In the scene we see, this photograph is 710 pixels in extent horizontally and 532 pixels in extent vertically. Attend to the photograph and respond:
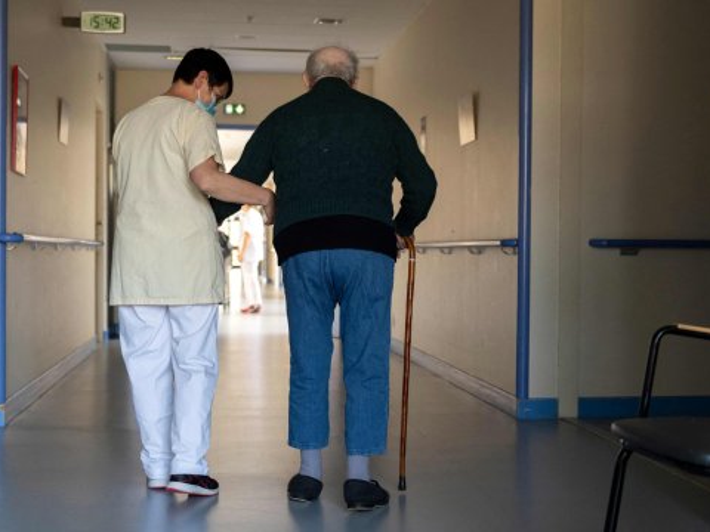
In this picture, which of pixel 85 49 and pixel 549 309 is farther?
pixel 85 49

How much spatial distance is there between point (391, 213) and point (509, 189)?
219cm

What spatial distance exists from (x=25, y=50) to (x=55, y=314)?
1877mm

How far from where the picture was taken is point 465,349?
20.8 feet

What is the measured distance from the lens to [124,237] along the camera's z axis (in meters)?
3.33

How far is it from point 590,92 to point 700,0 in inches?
31.4

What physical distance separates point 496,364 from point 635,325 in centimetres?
84

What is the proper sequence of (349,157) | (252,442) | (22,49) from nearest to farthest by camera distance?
(349,157)
(252,442)
(22,49)

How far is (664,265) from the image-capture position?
514 centimetres

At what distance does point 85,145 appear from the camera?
314 inches

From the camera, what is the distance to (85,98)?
8.07 metres

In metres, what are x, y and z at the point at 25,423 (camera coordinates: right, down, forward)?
(-1.62, 0.77, 4.80)

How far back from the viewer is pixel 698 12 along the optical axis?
514 centimetres

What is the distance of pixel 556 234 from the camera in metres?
5.09

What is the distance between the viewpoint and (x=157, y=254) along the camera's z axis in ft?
10.8

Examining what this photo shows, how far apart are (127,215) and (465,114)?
3463 mm

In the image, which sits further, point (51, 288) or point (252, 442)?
point (51, 288)

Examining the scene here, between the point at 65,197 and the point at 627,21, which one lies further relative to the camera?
the point at 65,197

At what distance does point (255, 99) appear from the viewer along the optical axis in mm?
10868

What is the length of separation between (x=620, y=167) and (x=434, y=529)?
8.83 ft

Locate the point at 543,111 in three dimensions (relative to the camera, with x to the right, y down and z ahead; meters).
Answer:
(0.97, -0.79, 5.03)

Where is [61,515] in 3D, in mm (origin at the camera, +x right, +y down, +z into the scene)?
(-940, 798, 3123)

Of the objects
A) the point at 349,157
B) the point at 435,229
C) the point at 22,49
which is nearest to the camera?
the point at 349,157
